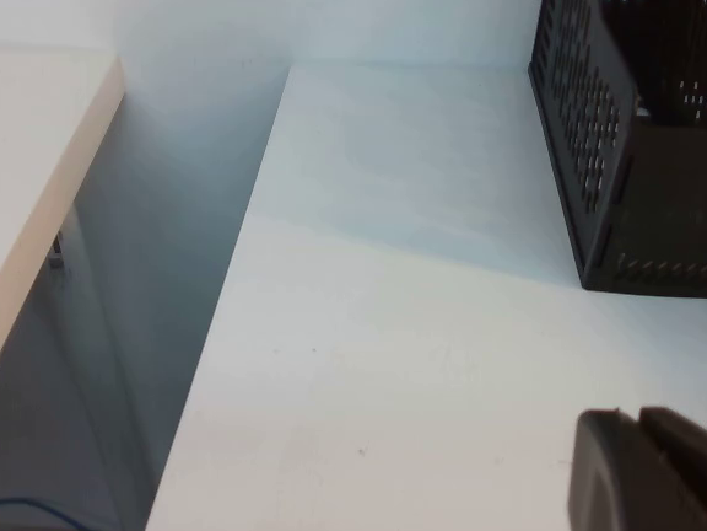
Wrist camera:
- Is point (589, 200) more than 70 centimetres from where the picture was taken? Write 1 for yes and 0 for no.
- 0
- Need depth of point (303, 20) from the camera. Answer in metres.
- 0.595 metres.
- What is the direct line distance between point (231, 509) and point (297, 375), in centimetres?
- 7.5 centimetres.
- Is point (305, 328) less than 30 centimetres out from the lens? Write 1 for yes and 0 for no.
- 0
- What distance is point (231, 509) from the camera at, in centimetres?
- 28.7 centimetres.
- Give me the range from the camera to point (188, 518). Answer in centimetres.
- 28.3 centimetres.
